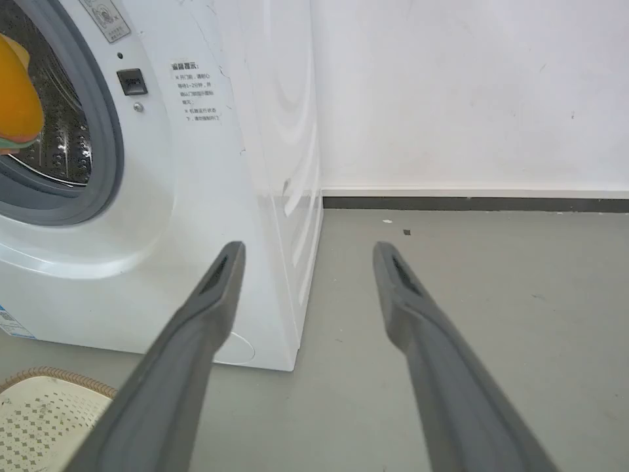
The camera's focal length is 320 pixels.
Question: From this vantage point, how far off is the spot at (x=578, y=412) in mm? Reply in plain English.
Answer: The range from the camera to the spot at (x=578, y=412) is 485 mm.

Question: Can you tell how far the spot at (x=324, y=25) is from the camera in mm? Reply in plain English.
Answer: In this image, the depth of the spot at (x=324, y=25) is roughly 656 mm.

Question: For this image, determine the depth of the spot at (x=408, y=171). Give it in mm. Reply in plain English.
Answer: Along the camera's viewing axis, the spot at (x=408, y=171) is 832 mm out.

